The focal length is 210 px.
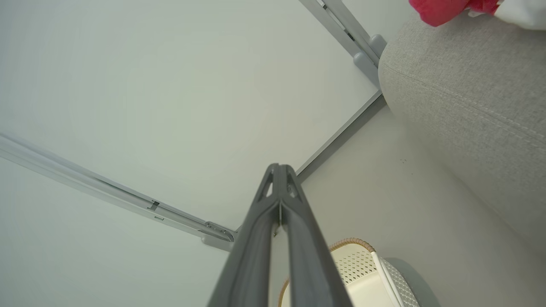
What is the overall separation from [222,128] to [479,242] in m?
0.749

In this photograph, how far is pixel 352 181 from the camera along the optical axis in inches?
28.14

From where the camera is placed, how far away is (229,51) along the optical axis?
2.112 ft

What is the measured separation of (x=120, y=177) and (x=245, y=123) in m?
0.576

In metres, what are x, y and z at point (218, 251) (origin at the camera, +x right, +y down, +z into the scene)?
(-0.235, 0.435, 0.916)

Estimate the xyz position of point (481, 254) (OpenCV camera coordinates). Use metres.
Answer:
(0.388, 0.188, 0.366)

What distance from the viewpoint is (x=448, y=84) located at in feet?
0.769

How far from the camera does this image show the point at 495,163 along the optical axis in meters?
0.194

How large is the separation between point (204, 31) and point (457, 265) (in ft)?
2.741

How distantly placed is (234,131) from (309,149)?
304 mm

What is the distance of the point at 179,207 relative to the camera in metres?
0.963

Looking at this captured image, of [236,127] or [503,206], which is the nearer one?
[503,206]

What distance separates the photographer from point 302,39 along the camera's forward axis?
0.637 m

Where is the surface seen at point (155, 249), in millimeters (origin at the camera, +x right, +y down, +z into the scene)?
(-426, 354, 752)

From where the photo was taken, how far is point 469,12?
220 mm

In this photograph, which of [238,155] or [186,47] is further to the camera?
[238,155]

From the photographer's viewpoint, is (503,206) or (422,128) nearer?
(503,206)

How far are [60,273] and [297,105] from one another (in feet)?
3.181

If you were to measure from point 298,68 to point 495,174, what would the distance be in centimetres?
58.0

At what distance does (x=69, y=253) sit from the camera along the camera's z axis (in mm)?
620

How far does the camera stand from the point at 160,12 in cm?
57.4

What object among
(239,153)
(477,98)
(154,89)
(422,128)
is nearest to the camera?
(477,98)

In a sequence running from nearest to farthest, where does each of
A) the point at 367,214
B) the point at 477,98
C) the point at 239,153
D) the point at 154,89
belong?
the point at 477,98
the point at 367,214
the point at 154,89
the point at 239,153
